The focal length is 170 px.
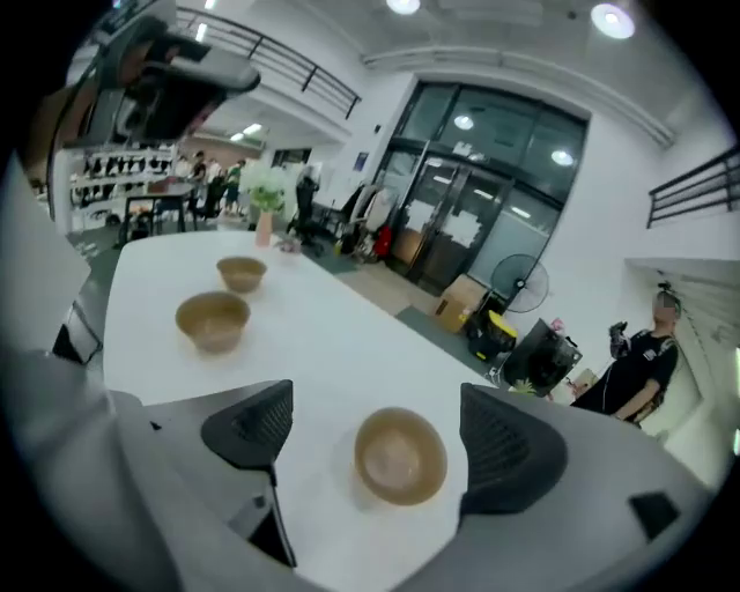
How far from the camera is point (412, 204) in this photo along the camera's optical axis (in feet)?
11.285

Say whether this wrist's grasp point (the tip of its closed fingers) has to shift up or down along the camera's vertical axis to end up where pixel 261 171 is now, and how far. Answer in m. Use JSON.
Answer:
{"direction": "up", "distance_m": 0.458}

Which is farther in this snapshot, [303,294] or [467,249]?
[467,249]

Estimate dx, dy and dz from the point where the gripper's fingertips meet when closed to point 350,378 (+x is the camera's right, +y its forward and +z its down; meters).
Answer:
(-0.037, 0.206, 0.094)

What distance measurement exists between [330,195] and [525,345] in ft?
17.402

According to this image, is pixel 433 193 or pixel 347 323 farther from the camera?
pixel 433 193

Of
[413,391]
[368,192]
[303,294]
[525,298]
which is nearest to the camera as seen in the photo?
[413,391]

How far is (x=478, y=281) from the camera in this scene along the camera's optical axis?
3.052m

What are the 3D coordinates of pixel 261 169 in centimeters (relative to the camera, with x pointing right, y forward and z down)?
(-35.7, 42.6, -41.5)

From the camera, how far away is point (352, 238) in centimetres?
369.3

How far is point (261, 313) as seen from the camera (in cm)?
34.6

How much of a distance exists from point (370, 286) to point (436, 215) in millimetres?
1985

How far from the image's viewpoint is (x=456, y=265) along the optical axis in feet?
10.514

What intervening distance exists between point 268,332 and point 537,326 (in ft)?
10.081

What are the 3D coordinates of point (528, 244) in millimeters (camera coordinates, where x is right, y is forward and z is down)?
(2675, 2405, -968)

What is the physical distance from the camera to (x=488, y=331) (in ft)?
6.642

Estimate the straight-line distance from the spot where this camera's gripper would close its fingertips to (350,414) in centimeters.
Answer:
20.0

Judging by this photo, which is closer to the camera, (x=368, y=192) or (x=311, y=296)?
(x=311, y=296)

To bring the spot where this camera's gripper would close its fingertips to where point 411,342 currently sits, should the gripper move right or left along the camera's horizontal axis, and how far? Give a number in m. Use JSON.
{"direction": "right", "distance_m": 0.107}

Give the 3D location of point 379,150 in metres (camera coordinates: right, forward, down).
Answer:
(0.119, 3.350, -3.447)

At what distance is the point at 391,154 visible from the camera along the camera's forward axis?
3.462 metres

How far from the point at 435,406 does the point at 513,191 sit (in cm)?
376.6

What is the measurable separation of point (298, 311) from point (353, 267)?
2.945 meters

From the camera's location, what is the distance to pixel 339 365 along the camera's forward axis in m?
0.327

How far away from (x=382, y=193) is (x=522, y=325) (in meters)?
3.485

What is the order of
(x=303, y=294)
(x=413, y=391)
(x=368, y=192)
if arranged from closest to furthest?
(x=413, y=391) → (x=303, y=294) → (x=368, y=192)

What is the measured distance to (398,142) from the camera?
321.7cm
